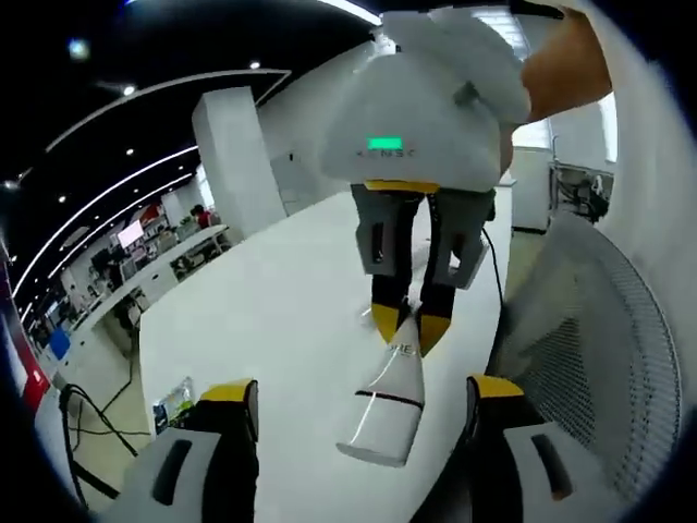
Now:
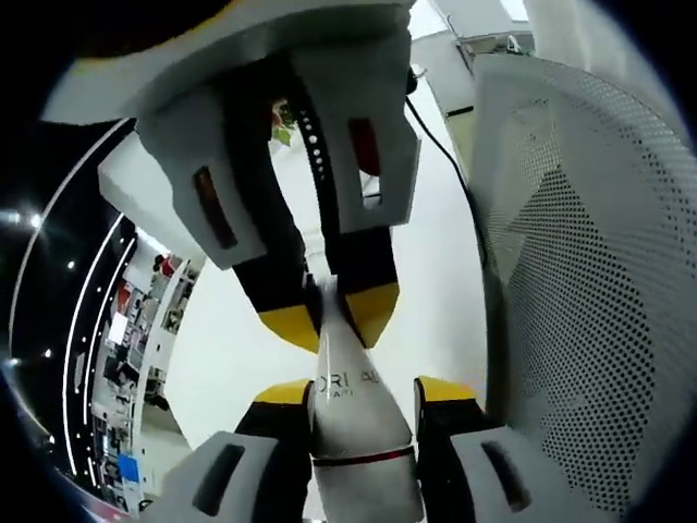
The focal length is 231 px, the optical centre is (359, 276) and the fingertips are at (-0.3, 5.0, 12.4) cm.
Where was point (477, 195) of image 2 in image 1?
[509, 312]
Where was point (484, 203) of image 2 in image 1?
[511, 320]
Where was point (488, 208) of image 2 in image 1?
[513, 322]
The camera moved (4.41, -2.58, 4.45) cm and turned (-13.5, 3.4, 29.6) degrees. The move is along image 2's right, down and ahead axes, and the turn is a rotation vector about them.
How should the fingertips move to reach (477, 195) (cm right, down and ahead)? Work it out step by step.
Same point in image 1: (509, 312)
Lens distortion: too large to triangulate
Estimated depth ≈ 23.5 cm
Right of the camera ≈ 14.0 cm
Down from the camera ≈ -9.6 cm
Offset = (right, down, depth) − fingertips = (14.0, -9.6, 23.5) − (-0.3, 5.0, 12.4) = (14.3, -14.6, 11.1) cm
Between the fingers? no
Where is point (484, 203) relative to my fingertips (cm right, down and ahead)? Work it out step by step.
Same point in image 1: (511, 320)
Lens distortion: too large to triangulate
Estimated depth ≈ 21.9 cm
Right of the camera ≈ 13.8 cm
Down from the camera ≈ -8.1 cm
Offset = (right, down, depth) − fingertips = (13.8, -8.1, 21.9) − (-0.3, 5.0, 12.4) = (14.1, -13.1, 9.5) cm
Between the fingers? no
